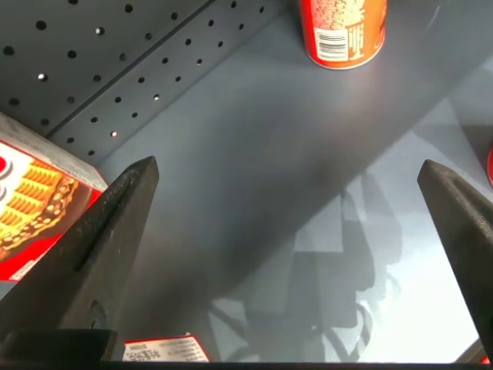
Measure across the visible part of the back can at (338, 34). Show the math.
True size ≈ 6.4 cm
Edges: (302, 34), (384, 34)
Apparent size = 384 − 302 = 82 px
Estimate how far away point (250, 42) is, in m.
0.309
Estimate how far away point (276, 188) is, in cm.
25.4
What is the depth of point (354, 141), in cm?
25.4
